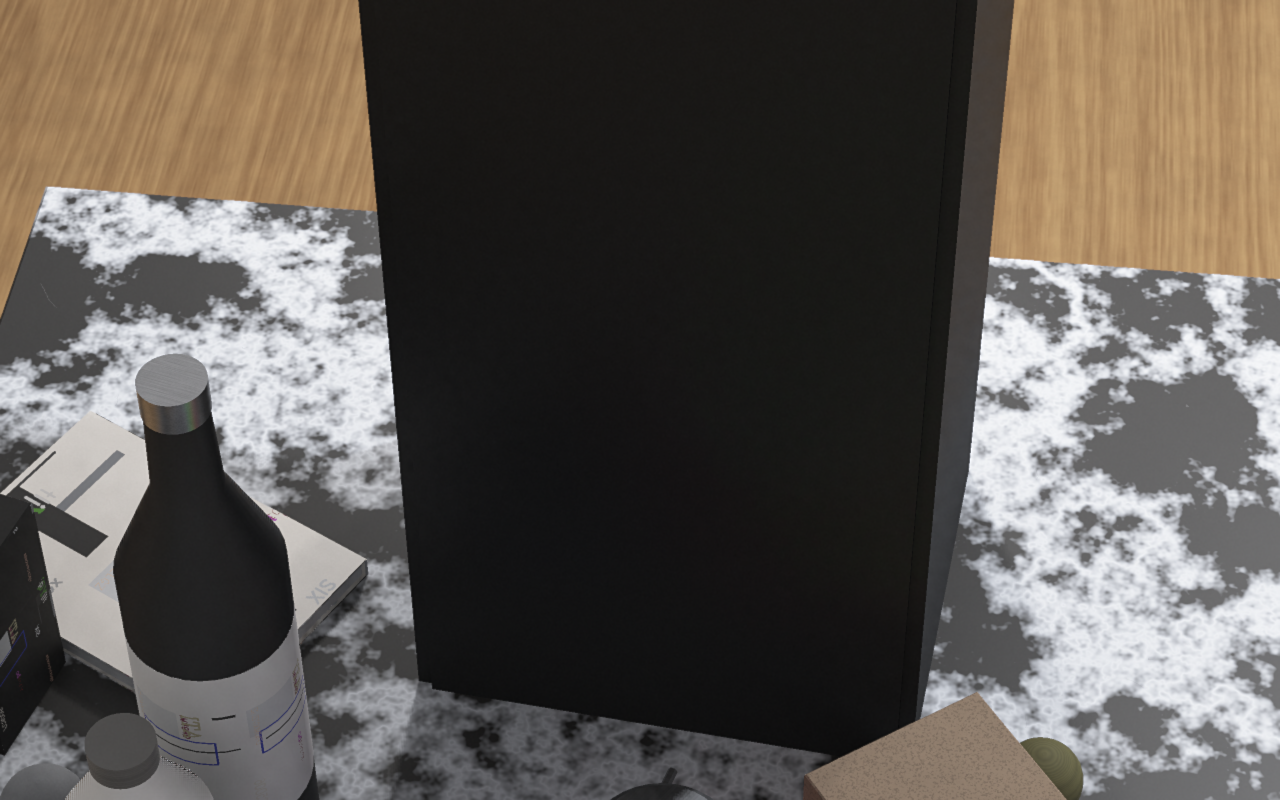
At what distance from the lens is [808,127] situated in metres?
1.323

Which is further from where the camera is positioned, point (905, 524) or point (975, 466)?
point (975, 466)

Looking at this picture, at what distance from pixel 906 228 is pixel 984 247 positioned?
0.731 ft

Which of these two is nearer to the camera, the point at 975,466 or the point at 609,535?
the point at 609,535

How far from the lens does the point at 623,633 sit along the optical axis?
1579 mm

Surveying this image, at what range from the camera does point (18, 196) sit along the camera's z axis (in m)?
3.023

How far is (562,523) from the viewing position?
1531 millimetres

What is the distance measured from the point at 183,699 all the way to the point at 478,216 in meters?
0.257

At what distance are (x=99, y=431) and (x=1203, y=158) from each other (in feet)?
5.064

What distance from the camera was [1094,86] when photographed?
311.5 cm

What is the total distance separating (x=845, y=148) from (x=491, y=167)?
15.1 cm

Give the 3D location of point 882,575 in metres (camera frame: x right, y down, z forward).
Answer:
(0.110, 0.079, 1.510)

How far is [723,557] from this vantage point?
152.4 centimetres

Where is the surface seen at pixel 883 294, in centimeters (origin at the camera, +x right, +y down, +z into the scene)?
(10.1, -4.4, 138.1)

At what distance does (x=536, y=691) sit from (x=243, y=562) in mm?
242

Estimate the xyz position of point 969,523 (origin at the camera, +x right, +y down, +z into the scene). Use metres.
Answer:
(0.169, 0.063, 1.714)

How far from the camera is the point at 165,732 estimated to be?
1493 millimetres

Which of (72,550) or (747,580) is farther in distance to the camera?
(72,550)

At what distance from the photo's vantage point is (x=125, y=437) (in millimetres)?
1743

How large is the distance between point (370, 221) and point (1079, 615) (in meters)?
0.470

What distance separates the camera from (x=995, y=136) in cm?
152.0
